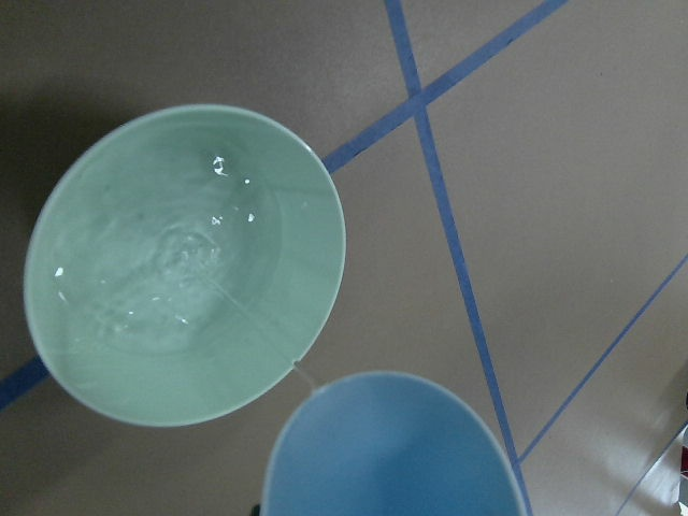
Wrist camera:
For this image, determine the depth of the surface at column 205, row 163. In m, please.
Estimated at 0.208 m.
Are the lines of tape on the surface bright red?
No, they are blue.
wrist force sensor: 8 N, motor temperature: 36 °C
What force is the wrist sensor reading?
8 N
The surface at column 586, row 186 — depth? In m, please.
The surface at column 586, row 186 sits about 0.416 m away.
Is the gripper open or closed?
The gripper's fingers can't be seen clearly enough to tell whether it is open or closed.
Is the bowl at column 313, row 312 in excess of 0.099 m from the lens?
Yes
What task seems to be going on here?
A clear liquid is being poured from one container into another.
